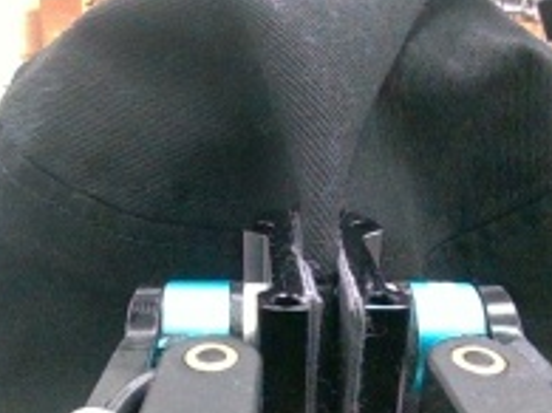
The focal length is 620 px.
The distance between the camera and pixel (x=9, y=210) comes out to 4.4 inches.
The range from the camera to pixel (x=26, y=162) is 4.4 inches.
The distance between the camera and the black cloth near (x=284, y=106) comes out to 4.3 inches.
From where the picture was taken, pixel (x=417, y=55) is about 5.8 inches away.
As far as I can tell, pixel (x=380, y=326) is 3.2 inches from the camera.
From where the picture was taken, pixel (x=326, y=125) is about 4.2 inches away.
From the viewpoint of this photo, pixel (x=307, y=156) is 4.2 inches away.
